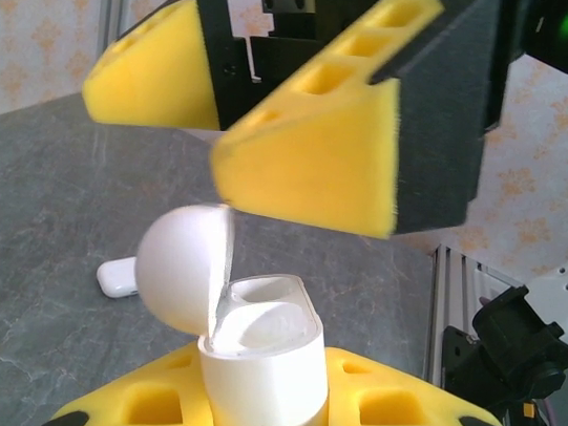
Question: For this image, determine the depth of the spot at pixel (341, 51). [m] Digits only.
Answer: 0.093

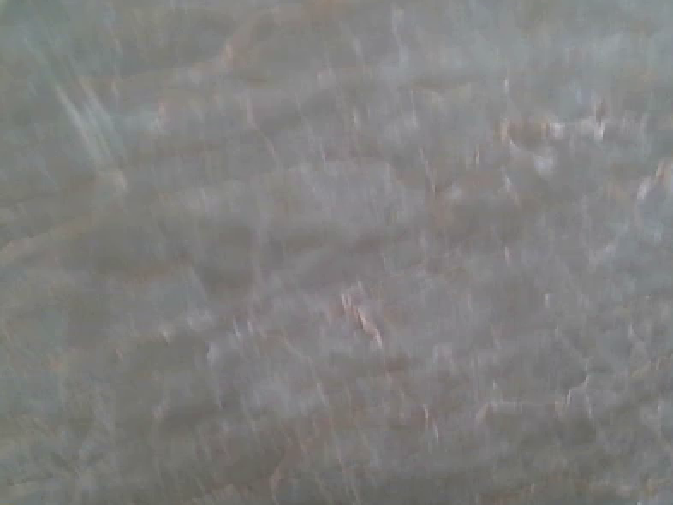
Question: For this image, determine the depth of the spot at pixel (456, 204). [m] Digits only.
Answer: 0.221

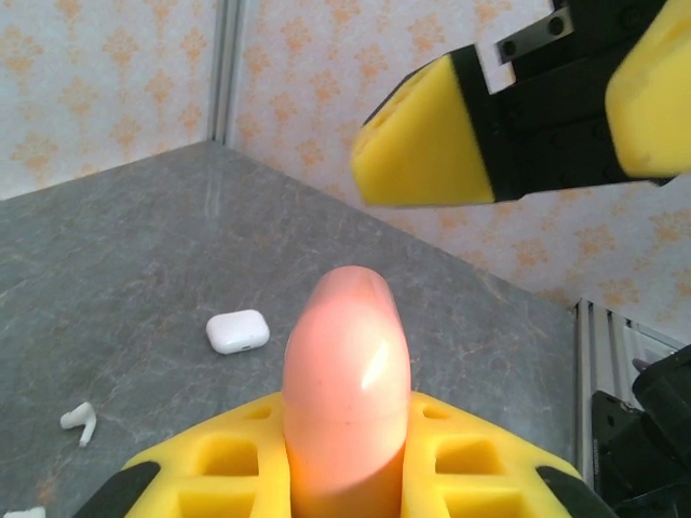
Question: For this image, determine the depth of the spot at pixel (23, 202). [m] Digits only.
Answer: 0.524

